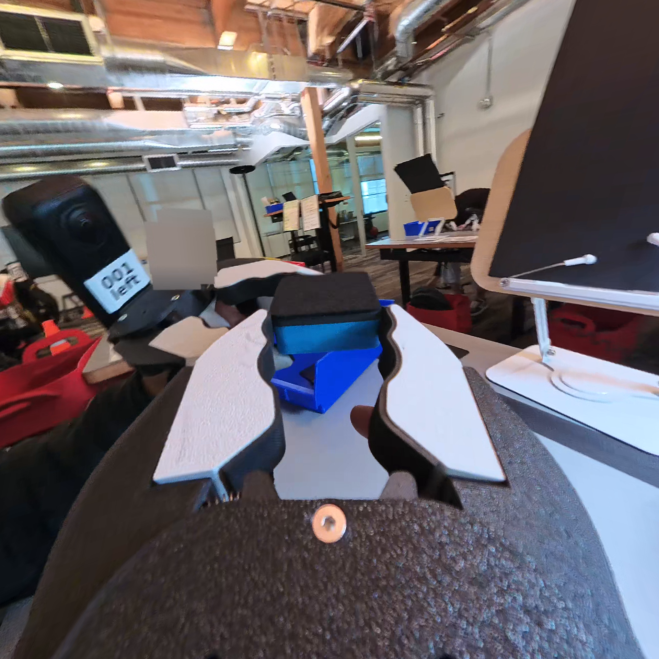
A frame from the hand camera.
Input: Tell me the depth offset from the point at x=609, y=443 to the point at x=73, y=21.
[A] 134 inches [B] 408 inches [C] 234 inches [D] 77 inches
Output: D
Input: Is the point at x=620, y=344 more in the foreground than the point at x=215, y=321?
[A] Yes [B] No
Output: B
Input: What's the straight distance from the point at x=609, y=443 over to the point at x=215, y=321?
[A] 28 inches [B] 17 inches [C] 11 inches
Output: B
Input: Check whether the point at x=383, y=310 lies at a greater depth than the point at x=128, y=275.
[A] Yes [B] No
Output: B
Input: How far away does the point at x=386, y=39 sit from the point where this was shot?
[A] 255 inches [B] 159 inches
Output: B
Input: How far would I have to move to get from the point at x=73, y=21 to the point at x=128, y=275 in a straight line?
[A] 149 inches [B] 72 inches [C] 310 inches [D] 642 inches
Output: A
